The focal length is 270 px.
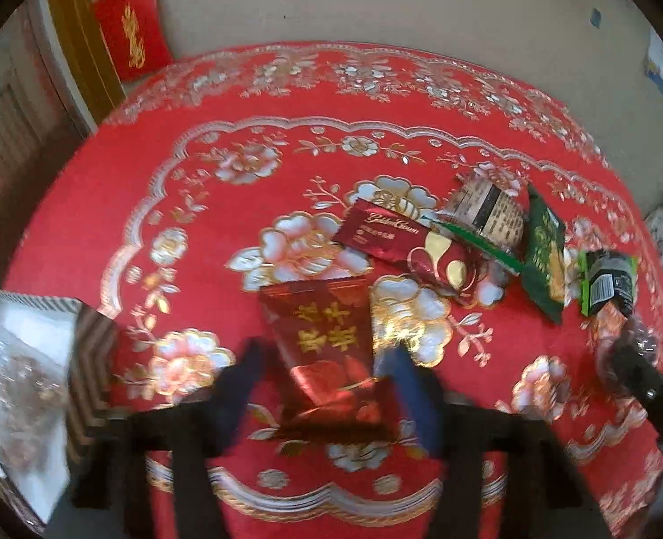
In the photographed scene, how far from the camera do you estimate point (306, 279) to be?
0.140 metres

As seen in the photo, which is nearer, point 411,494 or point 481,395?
point 411,494

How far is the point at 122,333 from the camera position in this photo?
12.2 cm

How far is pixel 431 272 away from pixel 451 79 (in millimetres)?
331

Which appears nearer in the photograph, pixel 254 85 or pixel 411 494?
pixel 411 494

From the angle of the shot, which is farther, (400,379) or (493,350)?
(493,350)

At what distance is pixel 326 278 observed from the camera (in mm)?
141

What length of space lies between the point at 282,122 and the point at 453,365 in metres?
0.222

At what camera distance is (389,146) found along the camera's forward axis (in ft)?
0.643

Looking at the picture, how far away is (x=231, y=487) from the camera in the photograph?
90 mm

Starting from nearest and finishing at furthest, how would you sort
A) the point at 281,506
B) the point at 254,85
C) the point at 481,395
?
the point at 281,506 → the point at 481,395 → the point at 254,85

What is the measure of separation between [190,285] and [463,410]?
0.141 metres

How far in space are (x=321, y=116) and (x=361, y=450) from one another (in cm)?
24.5

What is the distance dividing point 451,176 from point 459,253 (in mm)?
78

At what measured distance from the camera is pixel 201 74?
0.953 ft

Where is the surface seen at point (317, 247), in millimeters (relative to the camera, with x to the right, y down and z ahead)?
(-8, -12, 150)

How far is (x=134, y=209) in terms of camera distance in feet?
0.542

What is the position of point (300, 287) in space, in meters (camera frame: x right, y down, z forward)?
(-0.014, 0.008, 0.124)

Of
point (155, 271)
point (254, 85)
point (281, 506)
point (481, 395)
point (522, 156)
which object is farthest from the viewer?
point (254, 85)

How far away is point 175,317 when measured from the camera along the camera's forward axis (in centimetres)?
12.8

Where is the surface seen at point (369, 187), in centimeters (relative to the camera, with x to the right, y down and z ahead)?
(2.5, -5.4, 17.3)

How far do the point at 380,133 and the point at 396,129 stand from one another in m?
0.018

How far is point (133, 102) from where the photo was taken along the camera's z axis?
0.901 feet
